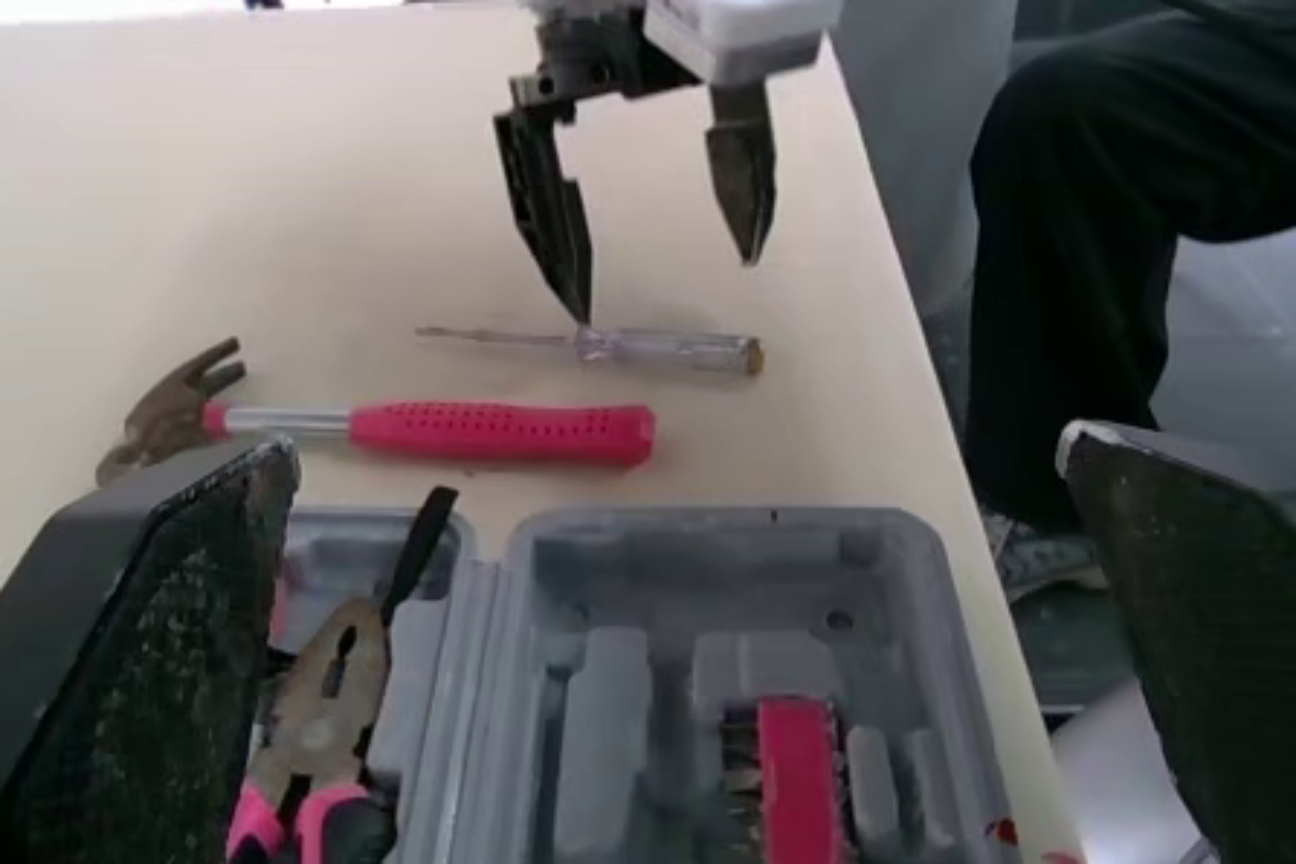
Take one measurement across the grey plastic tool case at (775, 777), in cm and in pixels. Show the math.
Physical size ~ 13.9 cm
Edge pixels: (375, 777), (998, 777)
Apparent size = 998 - 375 = 623 px
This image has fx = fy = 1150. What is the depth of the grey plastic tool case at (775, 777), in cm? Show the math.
Distance from the camera = focal length * physical size / apparent size = 1150 * 13.9 / 623 = 25.7 cm
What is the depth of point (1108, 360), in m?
1.03
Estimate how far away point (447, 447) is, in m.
0.37
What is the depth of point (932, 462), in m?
0.35
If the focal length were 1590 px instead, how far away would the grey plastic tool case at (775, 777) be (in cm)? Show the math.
Distance from the camera = focal length * physical size / apparent size = 1590 * 13.9 / 623 = 35.5 cm
